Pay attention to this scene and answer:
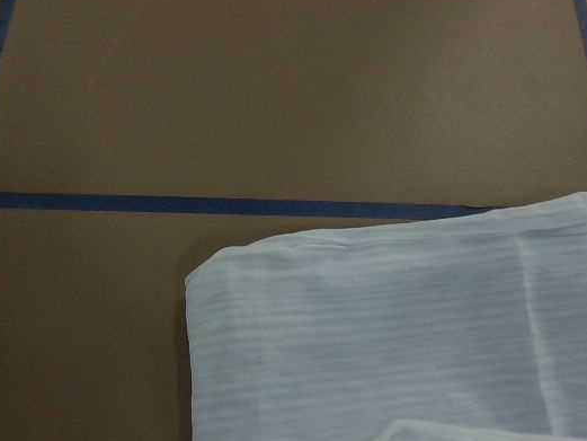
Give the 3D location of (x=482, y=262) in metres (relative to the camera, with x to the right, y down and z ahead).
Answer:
(0.106, 0.023, 0.291)

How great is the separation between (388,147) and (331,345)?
0.418 ft

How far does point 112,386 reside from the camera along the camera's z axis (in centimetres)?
27.5

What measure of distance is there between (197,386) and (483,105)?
24.4 cm

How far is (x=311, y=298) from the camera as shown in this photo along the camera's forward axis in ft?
0.928

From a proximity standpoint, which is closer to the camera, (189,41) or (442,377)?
(442,377)

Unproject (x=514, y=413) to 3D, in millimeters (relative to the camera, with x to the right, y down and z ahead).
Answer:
(115, 100, 267)

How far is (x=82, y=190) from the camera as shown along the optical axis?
313 mm

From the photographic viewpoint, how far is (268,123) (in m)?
0.330

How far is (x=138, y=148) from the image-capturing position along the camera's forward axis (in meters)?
0.323

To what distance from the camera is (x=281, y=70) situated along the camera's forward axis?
34.4 cm

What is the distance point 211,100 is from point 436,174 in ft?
0.487

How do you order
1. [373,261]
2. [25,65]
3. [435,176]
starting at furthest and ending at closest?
[25,65] → [435,176] → [373,261]

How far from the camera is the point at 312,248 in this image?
0.292m

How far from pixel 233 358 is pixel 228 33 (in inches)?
8.37

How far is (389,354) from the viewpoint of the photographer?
277 millimetres

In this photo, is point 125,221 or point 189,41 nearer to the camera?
point 125,221

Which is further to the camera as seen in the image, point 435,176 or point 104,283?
point 435,176

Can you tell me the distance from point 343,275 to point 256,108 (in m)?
0.122

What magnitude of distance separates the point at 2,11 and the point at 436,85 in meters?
0.293

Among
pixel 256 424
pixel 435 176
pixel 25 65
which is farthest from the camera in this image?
pixel 25 65

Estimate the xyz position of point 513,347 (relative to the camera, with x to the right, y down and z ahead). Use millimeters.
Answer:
(119, 69, 278)

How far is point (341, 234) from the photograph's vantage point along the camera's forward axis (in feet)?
0.967
